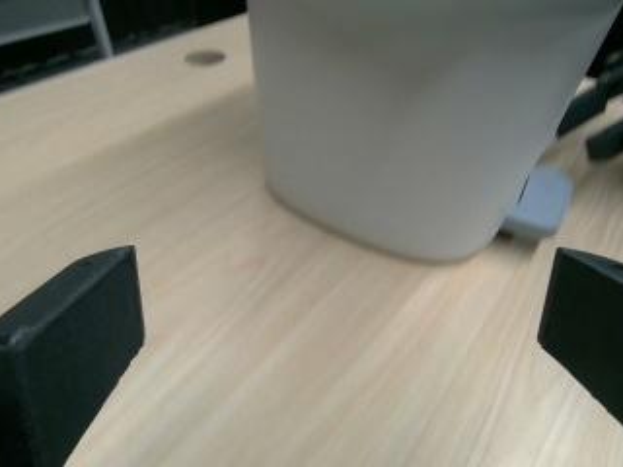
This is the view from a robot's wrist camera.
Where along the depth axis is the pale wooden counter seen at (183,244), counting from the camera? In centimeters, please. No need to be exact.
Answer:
28 centimeters
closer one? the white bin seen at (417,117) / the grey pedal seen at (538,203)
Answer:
the white bin
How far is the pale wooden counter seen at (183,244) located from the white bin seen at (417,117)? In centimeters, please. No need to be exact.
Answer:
17 centimeters
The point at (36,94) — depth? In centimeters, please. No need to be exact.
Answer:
43 centimeters
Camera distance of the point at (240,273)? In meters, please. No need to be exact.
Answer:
0.26 meters
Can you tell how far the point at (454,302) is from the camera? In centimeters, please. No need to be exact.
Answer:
25 centimeters
